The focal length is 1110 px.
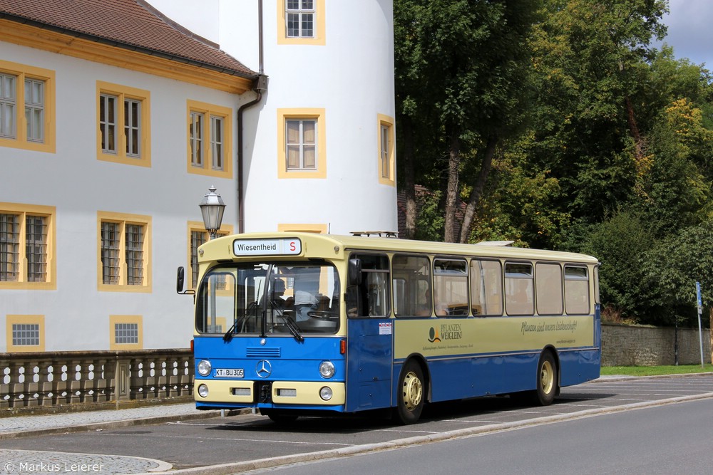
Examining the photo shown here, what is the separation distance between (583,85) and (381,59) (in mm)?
27988

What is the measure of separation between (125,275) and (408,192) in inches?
695

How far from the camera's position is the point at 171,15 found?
108 ft

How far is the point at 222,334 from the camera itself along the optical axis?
1652 cm

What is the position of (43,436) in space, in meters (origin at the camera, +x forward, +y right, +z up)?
(15.75, -4.45, -2.82)

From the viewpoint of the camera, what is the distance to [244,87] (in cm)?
3117

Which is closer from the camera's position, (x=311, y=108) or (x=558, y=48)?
(x=311, y=108)

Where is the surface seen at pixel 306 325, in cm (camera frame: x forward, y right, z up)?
(1587, -72, -126)

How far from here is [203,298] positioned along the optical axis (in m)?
16.9

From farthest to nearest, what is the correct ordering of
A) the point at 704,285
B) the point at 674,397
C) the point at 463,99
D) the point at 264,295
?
the point at 704,285
the point at 463,99
the point at 674,397
the point at 264,295

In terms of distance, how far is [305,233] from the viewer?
16.0m

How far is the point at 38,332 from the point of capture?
24.3 metres

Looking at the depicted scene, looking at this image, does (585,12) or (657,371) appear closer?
(657,371)

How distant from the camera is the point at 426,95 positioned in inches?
1549

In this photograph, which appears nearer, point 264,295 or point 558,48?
point 264,295

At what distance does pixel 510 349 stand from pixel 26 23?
1263 centimetres

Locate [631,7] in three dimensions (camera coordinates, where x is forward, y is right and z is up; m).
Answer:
(57.59, 14.27, 11.96)

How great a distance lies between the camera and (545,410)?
2027cm

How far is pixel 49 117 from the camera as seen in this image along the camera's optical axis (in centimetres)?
2520

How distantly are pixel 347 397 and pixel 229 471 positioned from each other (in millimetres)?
4154

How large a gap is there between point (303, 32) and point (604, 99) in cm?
2925

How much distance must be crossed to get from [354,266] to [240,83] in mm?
16343

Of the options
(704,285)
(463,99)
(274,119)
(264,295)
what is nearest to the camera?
(264,295)
